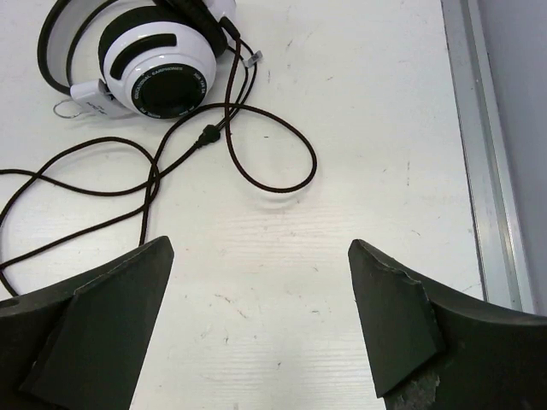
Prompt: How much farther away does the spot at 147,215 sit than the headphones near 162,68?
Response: ~5.3 centimetres

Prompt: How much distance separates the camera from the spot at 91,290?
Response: ~8.6 centimetres

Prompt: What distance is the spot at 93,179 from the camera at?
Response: ~33.8 centimetres

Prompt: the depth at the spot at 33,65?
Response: ~37.2 centimetres

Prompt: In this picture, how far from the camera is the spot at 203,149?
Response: ~33.7 centimetres

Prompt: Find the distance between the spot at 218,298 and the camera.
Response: ~30.5 centimetres

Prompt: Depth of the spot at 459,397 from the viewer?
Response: ~6.7 centimetres

